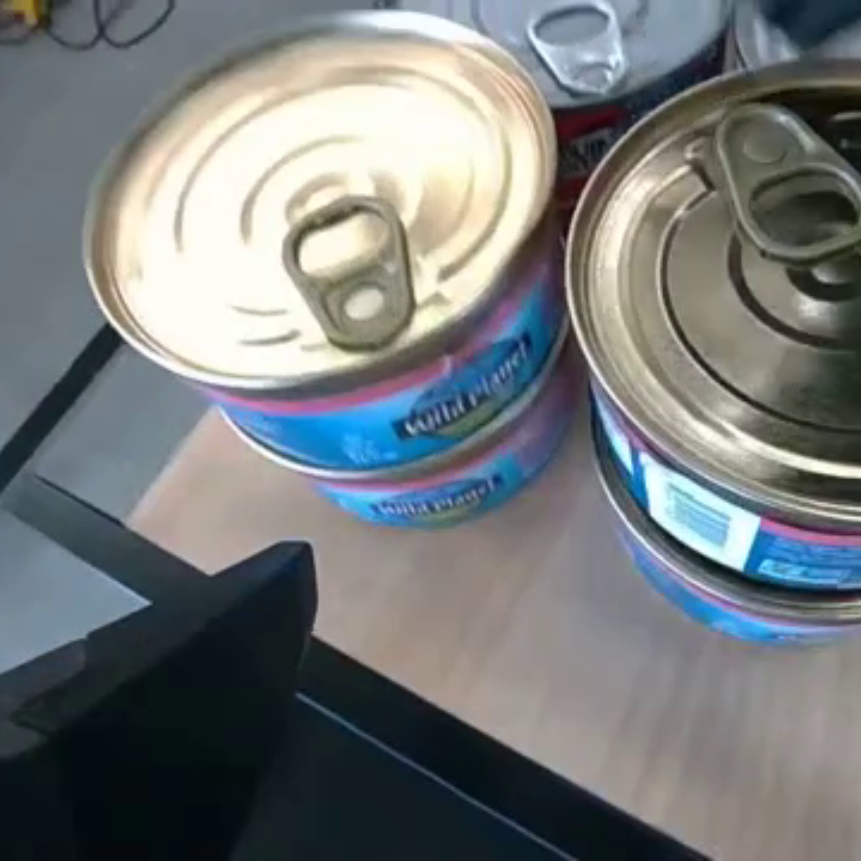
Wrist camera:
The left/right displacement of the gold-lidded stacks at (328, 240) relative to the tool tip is 4.7 centimetres left.
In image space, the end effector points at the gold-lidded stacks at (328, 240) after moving up.
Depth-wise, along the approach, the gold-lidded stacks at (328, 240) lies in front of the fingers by 4.2 centimetres.
